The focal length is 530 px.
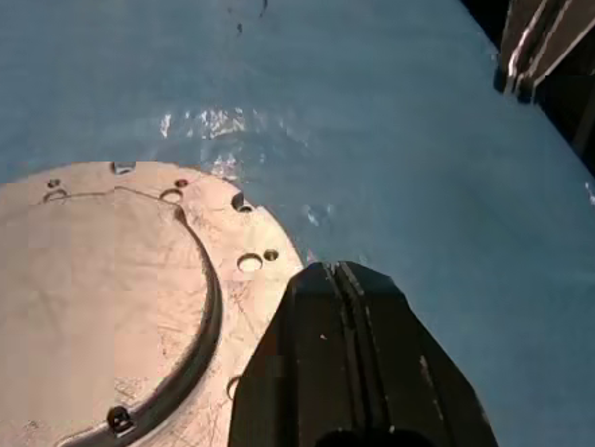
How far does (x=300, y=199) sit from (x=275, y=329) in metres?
0.12

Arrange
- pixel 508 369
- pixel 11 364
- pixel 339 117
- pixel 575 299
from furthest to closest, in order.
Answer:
pixel 339 117, pixel 575 299, pixel 508 369, pixel 11 364

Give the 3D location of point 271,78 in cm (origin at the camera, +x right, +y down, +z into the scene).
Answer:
(-1.3, -7.3, 26.8)

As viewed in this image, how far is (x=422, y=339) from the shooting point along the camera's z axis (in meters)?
0.07

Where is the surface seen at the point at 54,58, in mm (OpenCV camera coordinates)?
(-126, -86, 272)

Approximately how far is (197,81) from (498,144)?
146mm

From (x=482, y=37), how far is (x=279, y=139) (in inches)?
6.56

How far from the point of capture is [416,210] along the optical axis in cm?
20.4

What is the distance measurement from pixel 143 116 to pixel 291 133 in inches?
2.65

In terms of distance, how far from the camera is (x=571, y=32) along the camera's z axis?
92 millimetres

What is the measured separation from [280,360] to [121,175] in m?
0.08

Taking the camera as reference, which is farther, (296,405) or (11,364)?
(11,364)

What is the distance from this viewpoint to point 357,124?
0.24 m

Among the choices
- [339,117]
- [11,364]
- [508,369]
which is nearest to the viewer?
[11,364]

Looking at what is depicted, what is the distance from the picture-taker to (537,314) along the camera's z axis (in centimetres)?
17.1

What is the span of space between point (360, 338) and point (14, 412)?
0.06 metres

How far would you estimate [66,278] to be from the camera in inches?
4.02

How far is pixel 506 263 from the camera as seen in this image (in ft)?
0.61

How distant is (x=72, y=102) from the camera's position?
0.24 metres

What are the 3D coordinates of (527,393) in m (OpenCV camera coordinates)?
(0.065, 0.048, 0.150)

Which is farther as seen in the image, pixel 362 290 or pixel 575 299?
pixel 575 299

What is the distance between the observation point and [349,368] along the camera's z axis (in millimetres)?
68

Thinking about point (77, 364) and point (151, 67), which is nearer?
point (77, 364)
